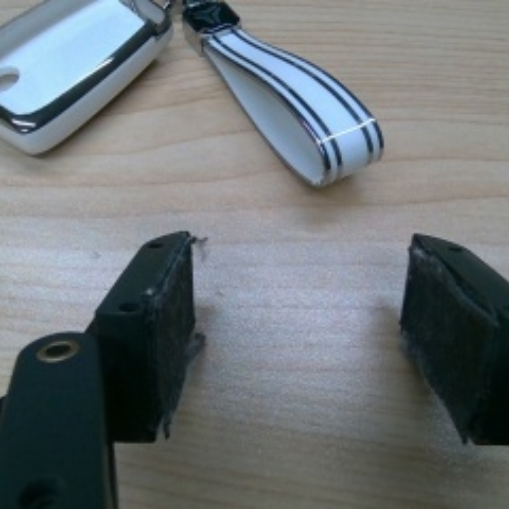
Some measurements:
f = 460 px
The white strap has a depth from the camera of 114 mm.
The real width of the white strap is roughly 24 mm.
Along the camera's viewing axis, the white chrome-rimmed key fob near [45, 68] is 132 mm out.
